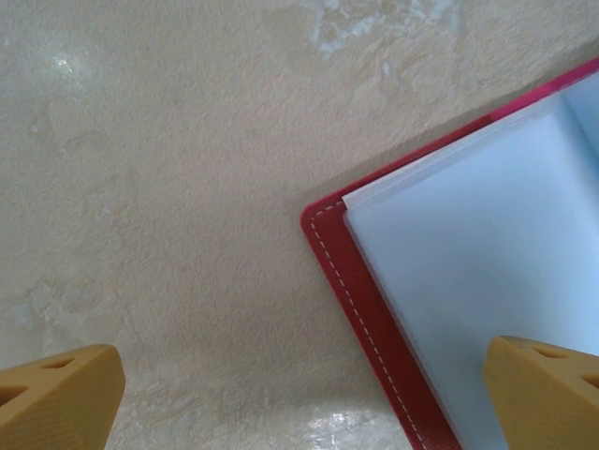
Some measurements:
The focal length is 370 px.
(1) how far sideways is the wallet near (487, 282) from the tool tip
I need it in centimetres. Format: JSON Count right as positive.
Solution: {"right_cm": 5.2}
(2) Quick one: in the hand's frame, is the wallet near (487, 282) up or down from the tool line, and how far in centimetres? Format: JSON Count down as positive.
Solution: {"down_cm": -1.3}
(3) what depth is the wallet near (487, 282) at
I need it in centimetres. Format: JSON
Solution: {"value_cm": 10.0}
